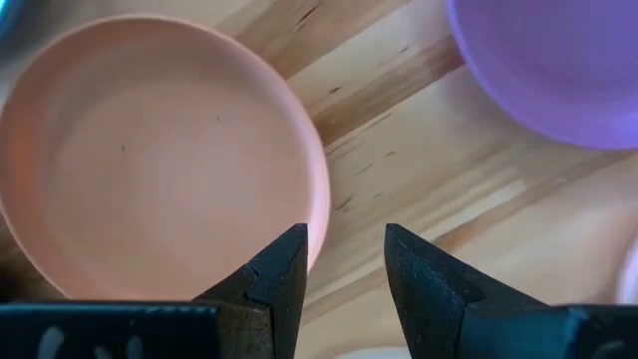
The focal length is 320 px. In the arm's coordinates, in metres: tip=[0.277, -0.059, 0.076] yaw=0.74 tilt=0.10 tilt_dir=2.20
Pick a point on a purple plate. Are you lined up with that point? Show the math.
Purple plate: at (550, 49)
Going straight down, the gripper lands at: (336, 177)
Error right in the picture ≈ 0.117 m
Error up in the picture ≈ 0.073 m
Picture right, in the arm's axes = (cos(yaw), sin(yaw)) = (cos(0.74), sin(0.74)) = (0.738, 0.674)
Picture up, in the arm's axes = (-sin(yaw), cos(yaw)) = (-0.674, 0.738)
Move = error right × picture right + error up × picture up = 0.117 × (0.738, 0.674) + 0.073 × (-0.674, 0.738) = (0.037, 0.133) m
Target = tip + move = (0.277, -0.059) + (0.037, 0.133) = (0.314, 0.074) m
Length of the move = √(0.037² + 0.133²) = 0.138 m
Lined up (within 0.02 m)? 0.138 ≥ 0.02, so no
